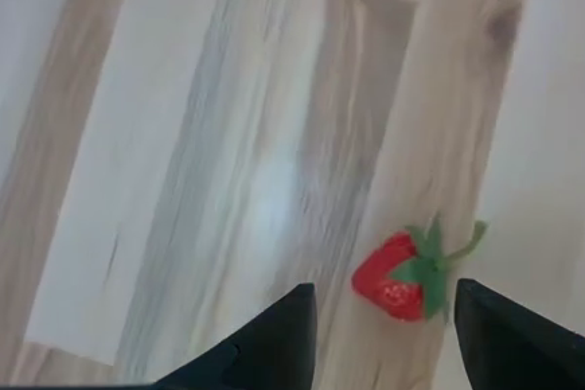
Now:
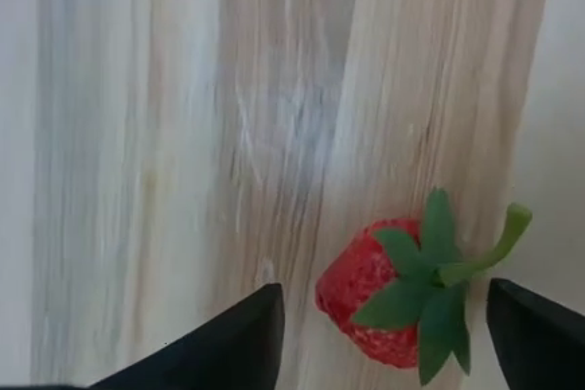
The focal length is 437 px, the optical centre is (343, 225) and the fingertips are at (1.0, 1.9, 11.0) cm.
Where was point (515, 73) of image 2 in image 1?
[480, 157]
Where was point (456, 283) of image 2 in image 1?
[444, 269]
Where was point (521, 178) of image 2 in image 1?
[482, 213]
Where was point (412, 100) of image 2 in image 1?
[420, 168]
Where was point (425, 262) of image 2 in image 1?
[425, 257]
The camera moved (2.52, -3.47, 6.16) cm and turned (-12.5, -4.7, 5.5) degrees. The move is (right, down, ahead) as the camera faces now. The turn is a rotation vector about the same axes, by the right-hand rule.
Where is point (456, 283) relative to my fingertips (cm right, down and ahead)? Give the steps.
In image 1: (444, 269)
Lens distortion: small
Corrected for the turn = (444, 269) rotated by (12.5, 4.7, -5.5) degrees = (482, 161)
Shift in y = 161 - 283 = -122 px
Pixels from centre = 161 - 225 = -64 px
Depth = (focal length × move down - pixels from centre × move ahead) / shift = (437 × (-3.47) - (-64) × 6.16) / (-122) = (-1516.39 - (-394.24)) / (-122) = -1122.15 / (-122) = 9.2 cm
Right of the camera = (x - centre x) × depth / focal length = (456 - 343) × 9.2 / 437 = 2.4 cm
Down from the camera = (y - centre y) × depth / focal length = (283 - 225) × 9.2 / 437 = 1.2 cm
From the fingertips = (right, down, depth) - fingertips = (2.4, 1.2, 9.2) - (1.0, 1.9, 11.0) = (1.4, -0.7, -1.8) cm
Between the fingers? maybe
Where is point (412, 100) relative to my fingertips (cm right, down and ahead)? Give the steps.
In image 1: (420, 168)
Lens distortion: small
Corrected for the turn = (420, 168) rotated by (12.5, 4.7, -5.5) degrees = (452, 55)
Shift in y = 55 - 100 = -45 px
Pixels from centre = 55 - 225 = -170 px
Depth = (focal length × move down - pixels from centre × move ahead) / shift = (437 × (-3.47) - (-170) × 6.16) / (-45) = (-1516.39 - (-1047.2)) / (-45) = -469.19 / (-45) = 10.4 cm
Right of the camera = (x - centre x) × depth / focal length = (412 - 343) × 10.4 / 437 = 1.6 cm
Down from the camera = (y - centre y) × depth / focal length = (100 - 225) × 10.4 / 437 = -3.0 cm
From the fingertips = (right, down, depth) - fingertips = (1.6, -3.0, 10.4) - (1.0, 1.9, 11.0) = (0.6, -4.9, -0.6) cm
Between the fingers? no
